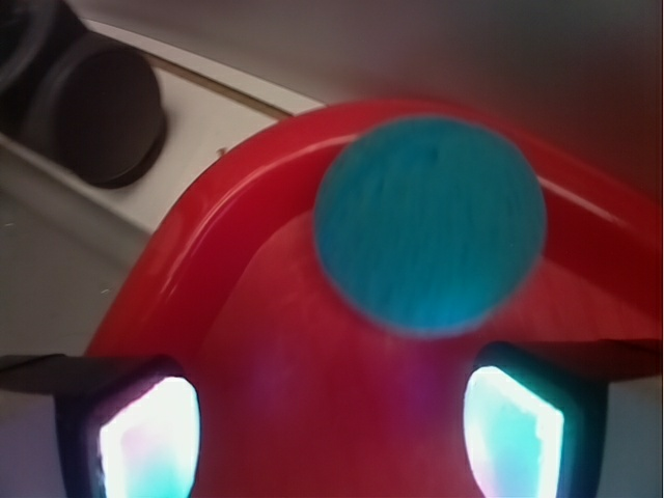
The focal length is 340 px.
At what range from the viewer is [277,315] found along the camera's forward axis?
0.088m

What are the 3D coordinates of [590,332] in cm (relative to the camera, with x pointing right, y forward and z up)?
(7.0, 8.1, -2.0)

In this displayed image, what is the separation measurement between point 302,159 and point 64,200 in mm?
81

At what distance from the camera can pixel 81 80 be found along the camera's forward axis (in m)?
0.070

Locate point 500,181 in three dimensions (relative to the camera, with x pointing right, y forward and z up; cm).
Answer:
(3.9, 7.0, 1.5)

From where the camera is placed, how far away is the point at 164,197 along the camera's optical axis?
0.103 m

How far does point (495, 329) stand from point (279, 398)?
56 millimetres

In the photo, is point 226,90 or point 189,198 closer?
point 189,198

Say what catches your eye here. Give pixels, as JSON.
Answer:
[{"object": "blue ball", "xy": [432, 223]}]

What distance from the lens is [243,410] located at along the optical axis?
85mm

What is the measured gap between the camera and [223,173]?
0.079 m

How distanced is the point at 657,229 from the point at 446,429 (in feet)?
0.213

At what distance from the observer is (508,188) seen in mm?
70

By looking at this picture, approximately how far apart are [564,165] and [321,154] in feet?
0.176

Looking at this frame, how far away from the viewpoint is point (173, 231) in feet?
0.250

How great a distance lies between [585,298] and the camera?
0.271 feet

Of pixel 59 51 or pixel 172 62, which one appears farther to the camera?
pixel 172 62
